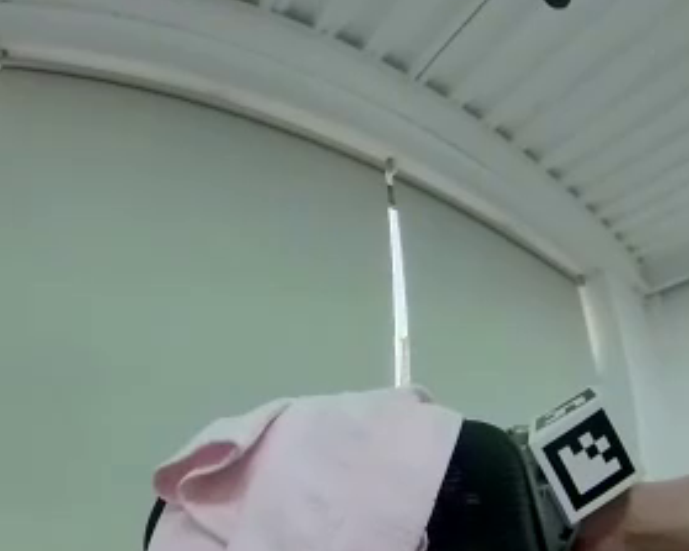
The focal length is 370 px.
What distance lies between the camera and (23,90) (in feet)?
3.683

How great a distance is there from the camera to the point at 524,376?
5.914ft

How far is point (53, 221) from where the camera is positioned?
0.959 meters

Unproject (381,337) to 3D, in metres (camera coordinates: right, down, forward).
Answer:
(0.142, 0.227, 1.406)

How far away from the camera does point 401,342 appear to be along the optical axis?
1446 millimetres

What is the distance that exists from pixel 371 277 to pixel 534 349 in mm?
1083

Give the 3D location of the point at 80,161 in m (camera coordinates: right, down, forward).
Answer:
(-0.860, -0.440, 1.103)

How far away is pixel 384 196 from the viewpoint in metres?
1.813

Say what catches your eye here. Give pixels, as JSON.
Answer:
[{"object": "black chair", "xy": [505, 520]}, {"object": "pink garment", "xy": [304, 485]}]

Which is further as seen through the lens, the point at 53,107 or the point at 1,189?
the point at 53,107

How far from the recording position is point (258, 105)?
157.6cm

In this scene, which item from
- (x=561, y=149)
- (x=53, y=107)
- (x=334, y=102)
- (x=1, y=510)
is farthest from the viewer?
(x=561, y=149)

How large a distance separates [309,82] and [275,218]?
0.662 m

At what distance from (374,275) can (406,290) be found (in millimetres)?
159

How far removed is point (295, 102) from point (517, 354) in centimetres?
156.3

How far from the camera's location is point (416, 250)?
1.741 metres

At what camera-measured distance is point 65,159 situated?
1079 millimetres

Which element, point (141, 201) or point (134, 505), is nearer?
point (134, 505)
